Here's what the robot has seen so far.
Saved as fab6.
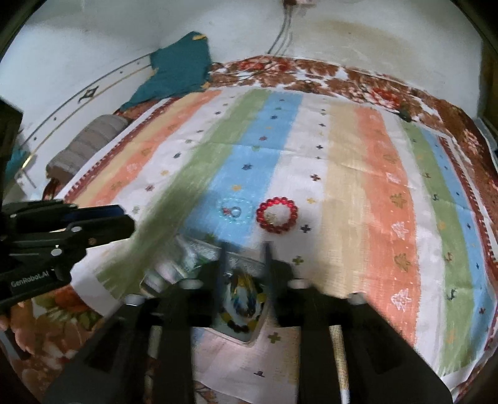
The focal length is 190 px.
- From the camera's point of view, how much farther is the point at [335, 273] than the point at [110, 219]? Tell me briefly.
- That's about 13.4 cm.
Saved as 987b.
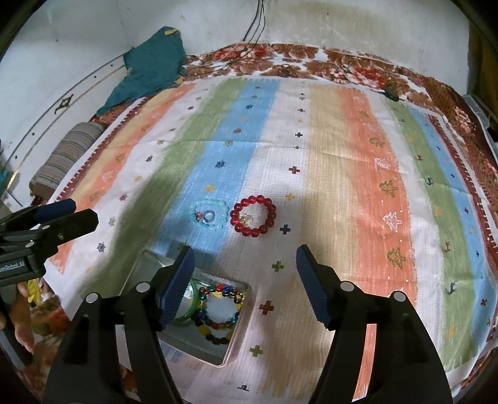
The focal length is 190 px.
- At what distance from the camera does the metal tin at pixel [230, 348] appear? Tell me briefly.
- About 13.6 cm.
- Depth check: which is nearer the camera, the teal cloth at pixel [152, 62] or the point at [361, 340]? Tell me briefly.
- Pretty sure it's the point at [361, 340].
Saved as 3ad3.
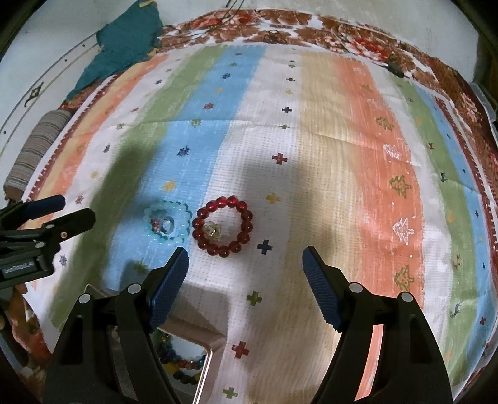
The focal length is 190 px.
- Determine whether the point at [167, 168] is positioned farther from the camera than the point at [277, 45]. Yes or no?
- no
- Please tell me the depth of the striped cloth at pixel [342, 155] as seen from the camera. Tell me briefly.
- The depth is 24.1 cm.
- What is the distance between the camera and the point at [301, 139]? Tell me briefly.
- The point at [301, 139] sits about 25.6 cm away.
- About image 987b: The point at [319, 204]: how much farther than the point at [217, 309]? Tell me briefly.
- Roughly 7.3 cm farther from the camera.
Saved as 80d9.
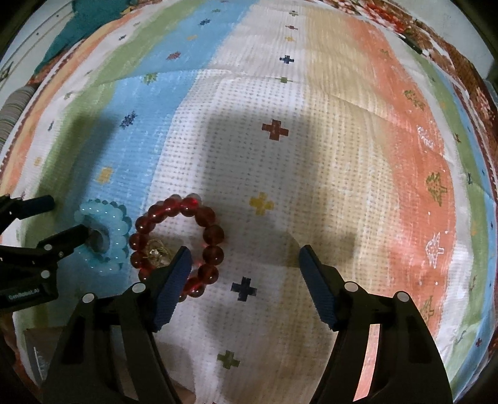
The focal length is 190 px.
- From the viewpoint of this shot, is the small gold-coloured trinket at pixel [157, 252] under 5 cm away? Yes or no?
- no
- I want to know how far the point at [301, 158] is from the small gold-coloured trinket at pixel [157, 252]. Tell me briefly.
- I'd say 12.2 cm.
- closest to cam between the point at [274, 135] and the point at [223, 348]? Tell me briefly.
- Looks like the point at [223, 348].
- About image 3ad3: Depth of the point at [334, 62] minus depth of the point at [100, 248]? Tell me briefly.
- About 16.7 cm further away.
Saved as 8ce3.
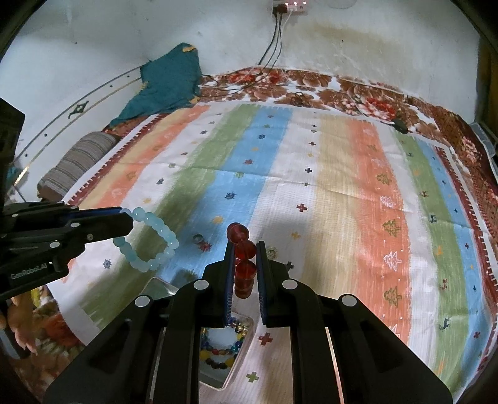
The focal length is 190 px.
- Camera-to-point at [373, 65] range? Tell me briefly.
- It's about 58.5 cm away.
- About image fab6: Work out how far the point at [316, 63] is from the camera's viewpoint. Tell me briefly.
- Roughly 72.4 cm.
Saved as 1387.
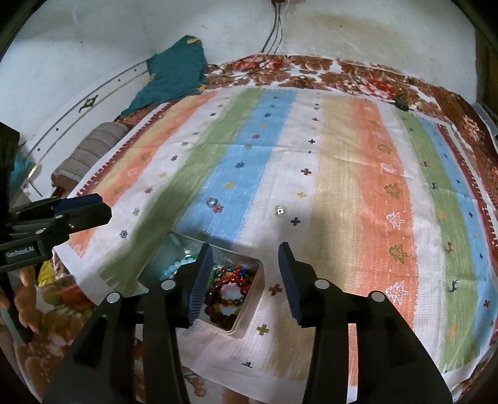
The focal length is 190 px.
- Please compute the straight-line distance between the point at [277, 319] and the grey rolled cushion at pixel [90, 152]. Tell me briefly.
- My estimate is 82.2 cm.
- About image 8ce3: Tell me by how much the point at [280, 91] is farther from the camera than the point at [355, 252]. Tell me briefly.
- My estimate is 45.6 cm.
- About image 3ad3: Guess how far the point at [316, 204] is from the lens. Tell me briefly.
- It's about 21.7 cm away.
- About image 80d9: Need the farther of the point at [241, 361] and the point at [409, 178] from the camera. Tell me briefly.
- The point at [409, 178].
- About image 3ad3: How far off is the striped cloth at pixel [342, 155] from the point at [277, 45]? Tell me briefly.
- Roughly 46.4 cm.
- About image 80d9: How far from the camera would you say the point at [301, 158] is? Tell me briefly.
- 13.3 cm, roughly.
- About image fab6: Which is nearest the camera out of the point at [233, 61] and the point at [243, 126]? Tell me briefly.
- The point at [243, 126] is nearer.
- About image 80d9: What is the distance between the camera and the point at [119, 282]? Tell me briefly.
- Roughly 11.3 cm from the viewpoint.
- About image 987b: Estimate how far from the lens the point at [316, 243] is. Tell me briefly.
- That's 25.5 cm.
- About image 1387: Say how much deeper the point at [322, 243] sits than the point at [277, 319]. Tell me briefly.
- 6.3 cm.
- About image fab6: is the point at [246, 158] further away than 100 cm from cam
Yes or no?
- no
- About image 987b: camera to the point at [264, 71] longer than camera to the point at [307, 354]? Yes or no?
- yes
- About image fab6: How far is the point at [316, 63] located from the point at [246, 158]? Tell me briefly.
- Roughly 75.3 cm in a straight line.
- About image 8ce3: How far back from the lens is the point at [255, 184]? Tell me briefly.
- 39.5 cm, roughly.
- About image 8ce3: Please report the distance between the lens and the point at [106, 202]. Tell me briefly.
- Its depth is about 41.0 cm.
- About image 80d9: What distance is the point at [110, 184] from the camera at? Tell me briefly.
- The point at [110, 184] sits about 13.3 cm away.
